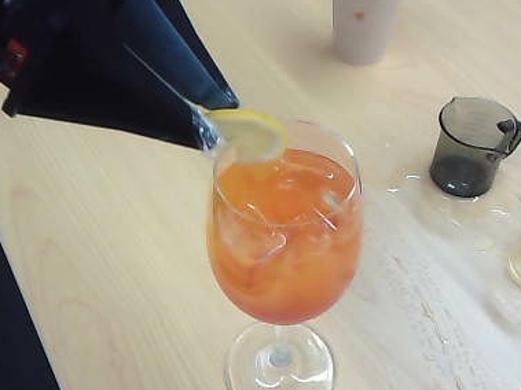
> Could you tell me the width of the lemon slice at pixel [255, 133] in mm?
approximately 30 mm
